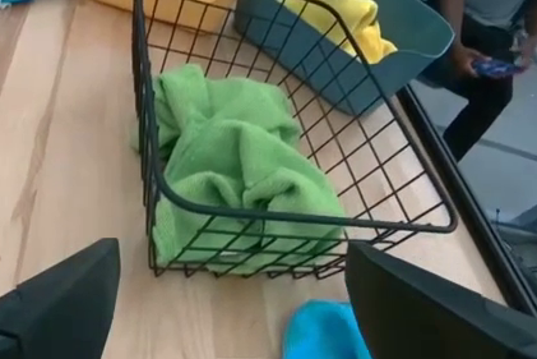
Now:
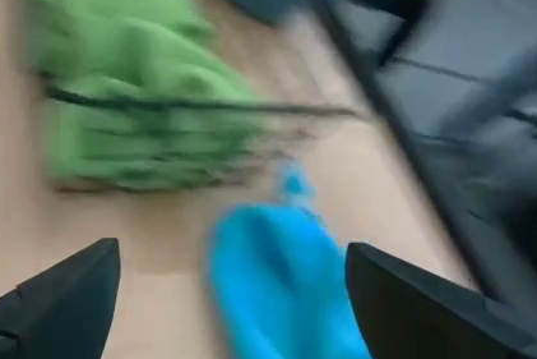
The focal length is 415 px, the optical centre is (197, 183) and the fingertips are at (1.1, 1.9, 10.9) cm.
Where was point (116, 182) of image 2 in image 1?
[208, 271]
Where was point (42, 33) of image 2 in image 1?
[157, 126]
